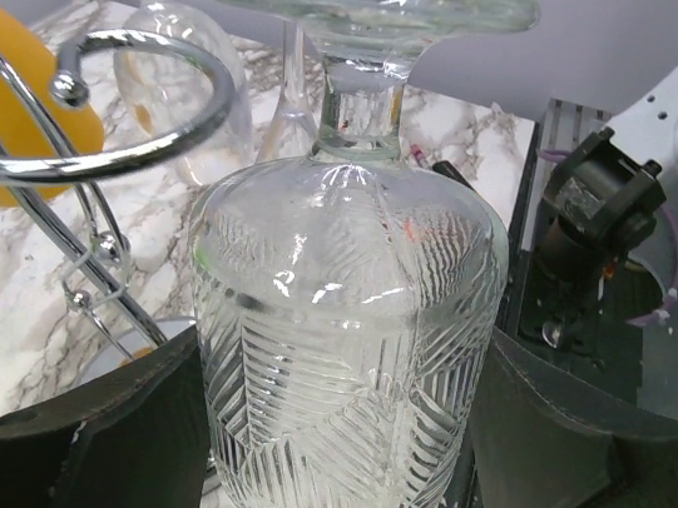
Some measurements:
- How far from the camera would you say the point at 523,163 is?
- 60.5 cm
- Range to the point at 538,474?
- 8.0 cm
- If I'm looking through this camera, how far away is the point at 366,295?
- 8.2 cm
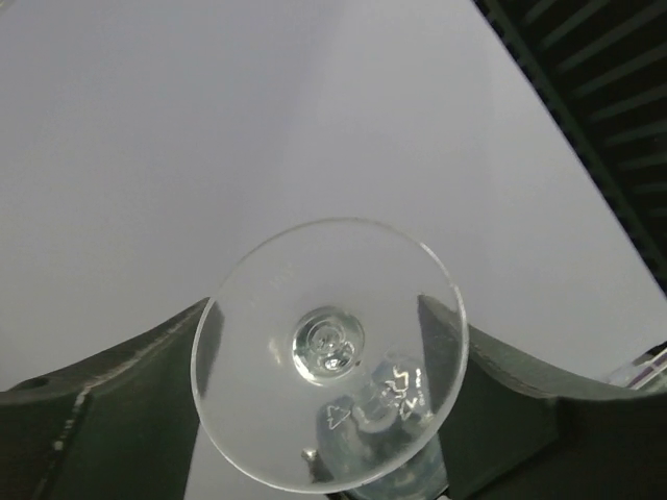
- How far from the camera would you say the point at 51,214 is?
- 60.6 cm
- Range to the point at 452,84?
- 60.4 cm
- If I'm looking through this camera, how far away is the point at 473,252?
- 62.0 cm
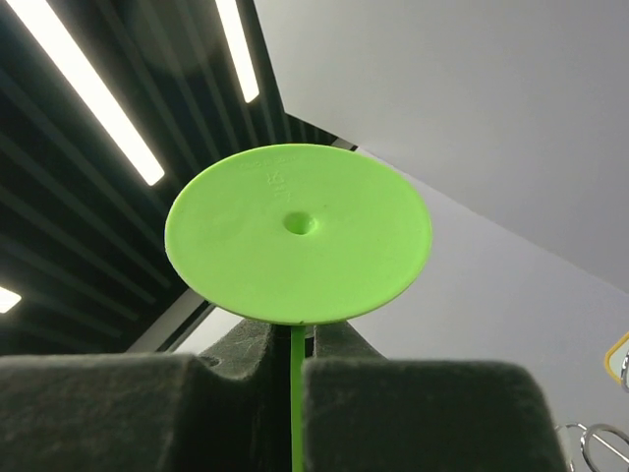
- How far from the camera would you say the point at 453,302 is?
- 89.1 cm
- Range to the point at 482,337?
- 85.0 cm
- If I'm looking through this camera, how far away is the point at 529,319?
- 85.7 cm
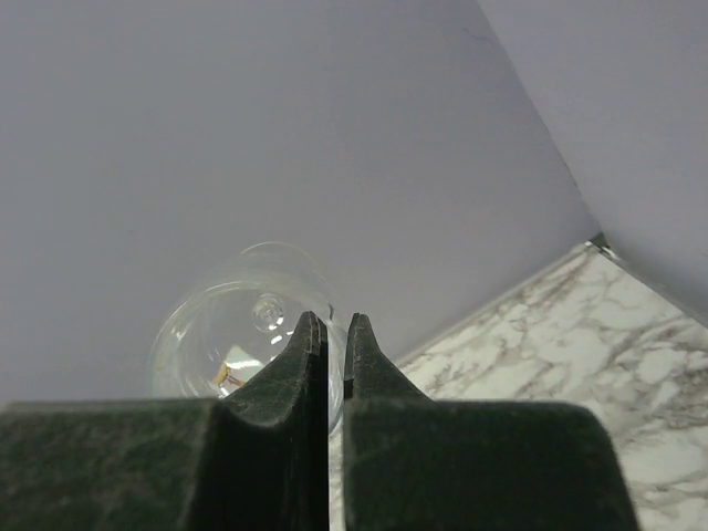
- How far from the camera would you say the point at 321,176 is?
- 69.0 cm
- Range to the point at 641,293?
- 61.0 cm
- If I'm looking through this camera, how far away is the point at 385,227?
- 73.8 cm
